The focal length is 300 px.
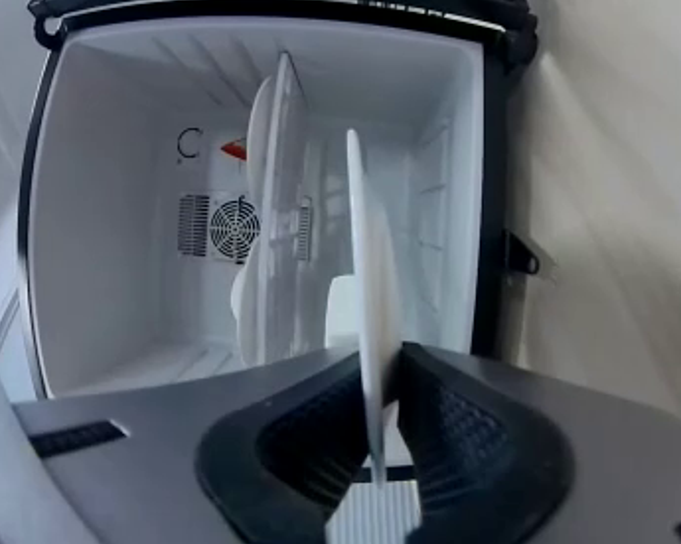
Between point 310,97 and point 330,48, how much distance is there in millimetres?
114

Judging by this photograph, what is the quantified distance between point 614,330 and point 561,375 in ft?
0.203

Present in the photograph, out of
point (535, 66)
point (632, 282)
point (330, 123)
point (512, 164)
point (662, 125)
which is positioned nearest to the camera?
point (662, 125)

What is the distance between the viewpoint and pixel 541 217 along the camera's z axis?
20.1cm

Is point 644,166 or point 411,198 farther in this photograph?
point 411,198

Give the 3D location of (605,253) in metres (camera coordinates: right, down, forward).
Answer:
(0.158, -0.004, 0.139)

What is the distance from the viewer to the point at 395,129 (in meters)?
0.394

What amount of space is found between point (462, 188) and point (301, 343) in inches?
12.64

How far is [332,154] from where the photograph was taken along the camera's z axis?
0.412 metres

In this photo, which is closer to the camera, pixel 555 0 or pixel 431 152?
pixel 555 0

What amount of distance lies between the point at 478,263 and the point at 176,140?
17.88 inches

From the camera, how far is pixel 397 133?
0.397 meters

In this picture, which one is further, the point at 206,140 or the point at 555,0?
the point at 206,140

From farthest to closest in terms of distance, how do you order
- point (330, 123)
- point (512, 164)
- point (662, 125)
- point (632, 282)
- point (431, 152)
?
1. point (330, 123)
2. point (431, 152)
3. point (512, 164)
4. point (632, 282)
5. point (662, 125)

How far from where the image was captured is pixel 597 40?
0.110 meters

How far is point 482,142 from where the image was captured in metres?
0.206

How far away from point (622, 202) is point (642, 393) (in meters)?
0.109

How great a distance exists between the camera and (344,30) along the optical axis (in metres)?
0.193

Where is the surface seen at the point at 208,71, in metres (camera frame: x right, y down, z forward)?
(-0.156, -0.210, 0.276)

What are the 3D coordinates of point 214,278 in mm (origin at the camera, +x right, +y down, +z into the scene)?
(-189, 14, 450)

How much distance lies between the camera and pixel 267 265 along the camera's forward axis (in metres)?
0.269

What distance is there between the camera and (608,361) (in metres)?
0.137

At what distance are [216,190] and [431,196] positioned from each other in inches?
12.22
